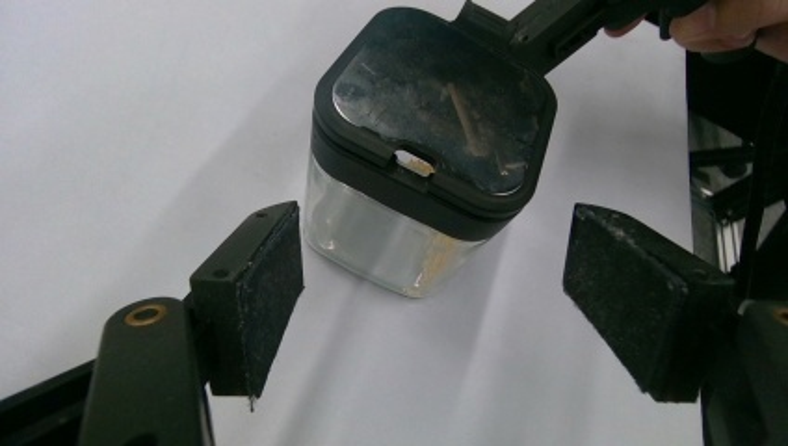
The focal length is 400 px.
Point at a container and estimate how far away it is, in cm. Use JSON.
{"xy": [433, 116], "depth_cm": 12.7}
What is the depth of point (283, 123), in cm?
21.8
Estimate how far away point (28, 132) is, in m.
0.183
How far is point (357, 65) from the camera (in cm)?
13.1
